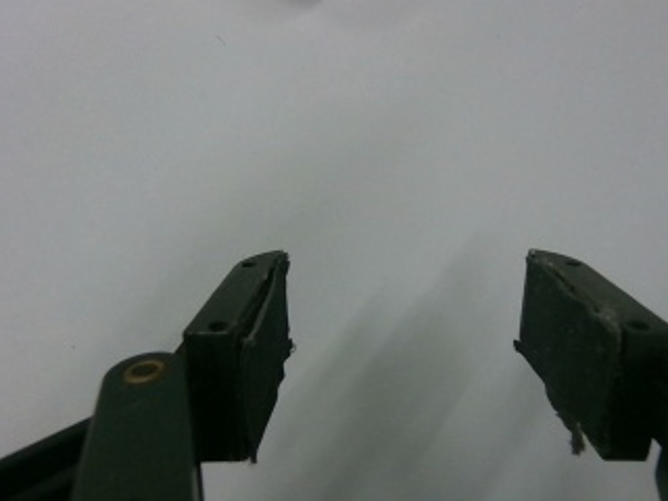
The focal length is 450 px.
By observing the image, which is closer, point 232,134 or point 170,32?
point 232,134

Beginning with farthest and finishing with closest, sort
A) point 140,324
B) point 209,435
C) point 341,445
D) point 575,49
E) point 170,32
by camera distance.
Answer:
point 170,32 → point 575,49 → point 140,324 → point 341,445 → point 209,435

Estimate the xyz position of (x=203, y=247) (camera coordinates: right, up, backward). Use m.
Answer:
(-0.041, 0.001, -0.149)

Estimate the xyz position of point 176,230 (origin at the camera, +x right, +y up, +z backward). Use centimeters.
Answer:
(-5.1, 0.7, -15.3)

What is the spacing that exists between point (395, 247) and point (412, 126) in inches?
1.89

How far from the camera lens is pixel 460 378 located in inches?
4.73

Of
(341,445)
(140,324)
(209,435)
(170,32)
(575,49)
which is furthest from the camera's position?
(170,32)

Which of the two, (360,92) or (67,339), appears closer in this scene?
(67,339)

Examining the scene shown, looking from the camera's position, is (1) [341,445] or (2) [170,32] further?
(2) [170,32]

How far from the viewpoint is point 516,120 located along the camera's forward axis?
0.505 feet

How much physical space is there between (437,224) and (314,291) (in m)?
0.044

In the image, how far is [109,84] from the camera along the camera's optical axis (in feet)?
0.614

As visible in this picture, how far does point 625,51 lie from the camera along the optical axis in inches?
6.32

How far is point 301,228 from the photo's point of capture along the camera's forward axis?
0.482 feet

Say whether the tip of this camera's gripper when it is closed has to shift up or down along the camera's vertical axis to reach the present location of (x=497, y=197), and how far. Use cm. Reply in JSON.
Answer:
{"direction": "up", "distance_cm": 2.5}

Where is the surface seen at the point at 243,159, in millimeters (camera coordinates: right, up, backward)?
(-31, 32, -162)

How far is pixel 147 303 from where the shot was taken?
0.143m

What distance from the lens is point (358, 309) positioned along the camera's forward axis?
13.3 cm

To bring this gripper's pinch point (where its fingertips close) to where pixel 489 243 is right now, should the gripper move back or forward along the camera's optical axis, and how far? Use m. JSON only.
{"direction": "forward", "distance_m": 0.023}

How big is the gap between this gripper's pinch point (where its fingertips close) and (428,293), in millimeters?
22

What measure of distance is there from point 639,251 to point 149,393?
13.4 cm

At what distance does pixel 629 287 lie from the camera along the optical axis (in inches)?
4.89

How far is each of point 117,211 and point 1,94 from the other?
0.280 ft

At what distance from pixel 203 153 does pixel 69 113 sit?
2.41 inches

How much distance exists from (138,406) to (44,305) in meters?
0.106

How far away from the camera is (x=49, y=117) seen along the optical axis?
0.183 m

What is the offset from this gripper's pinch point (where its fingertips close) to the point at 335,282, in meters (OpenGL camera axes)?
(-0.018, -0.002, -0.025)
